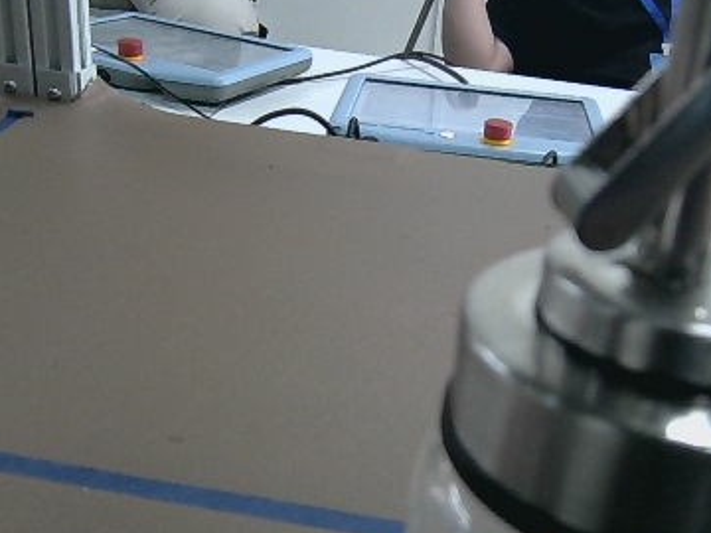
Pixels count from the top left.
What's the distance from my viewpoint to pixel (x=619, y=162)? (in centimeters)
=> 14.9
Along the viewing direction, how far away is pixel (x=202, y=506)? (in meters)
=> 0.314
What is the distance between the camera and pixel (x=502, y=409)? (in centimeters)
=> 15.6
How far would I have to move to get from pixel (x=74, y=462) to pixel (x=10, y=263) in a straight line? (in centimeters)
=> 16.6
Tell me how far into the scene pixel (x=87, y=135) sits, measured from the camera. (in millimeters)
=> 635
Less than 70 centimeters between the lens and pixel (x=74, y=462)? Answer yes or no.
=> yes
